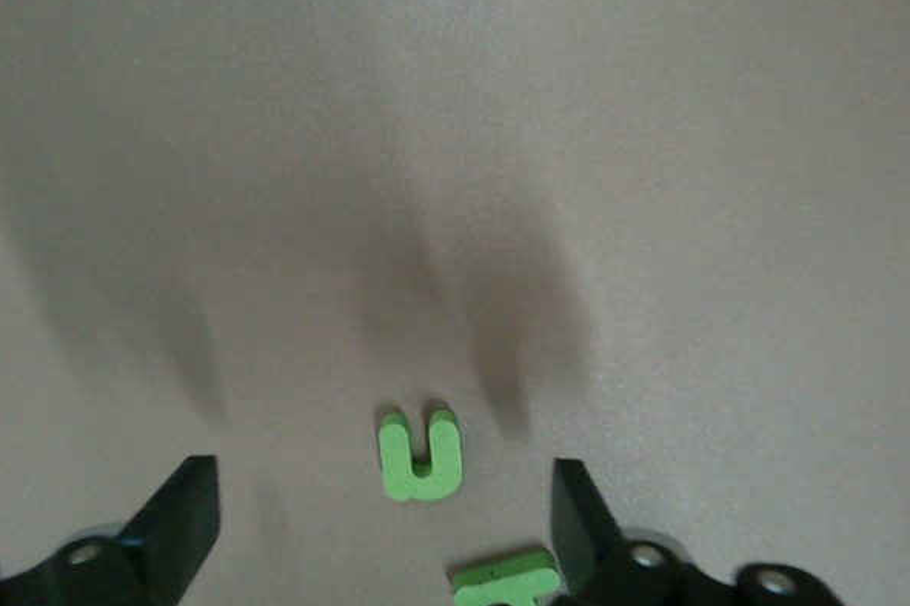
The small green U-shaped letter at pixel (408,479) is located 0.010 metres from the end effector's fingertips.
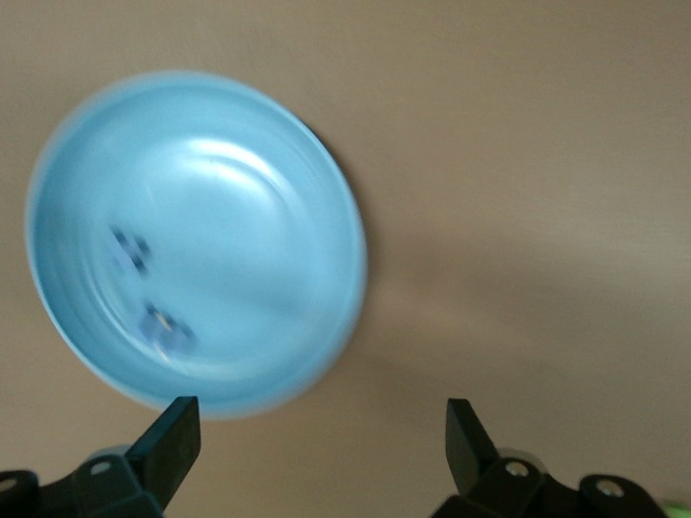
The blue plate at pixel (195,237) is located 0.153 metres from the end effector's fingertips.
